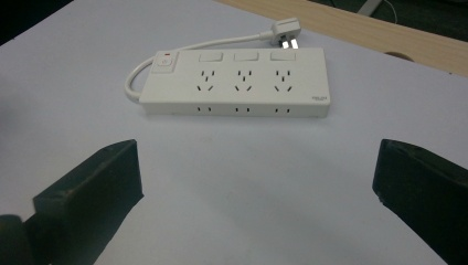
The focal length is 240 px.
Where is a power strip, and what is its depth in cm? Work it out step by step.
Position in the image: (246, 82)
Opposite edges: (146, 82), (327, 82)
Apparent span = 327 - 146 = 181 px
Physical span ≈ 21.0 cm
Depth = focal length * physical span / apparent span = 240 * 21.0 / 181 = 27.8 cm
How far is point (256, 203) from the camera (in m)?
0.23
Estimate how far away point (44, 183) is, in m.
0.27
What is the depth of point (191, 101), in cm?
26.8
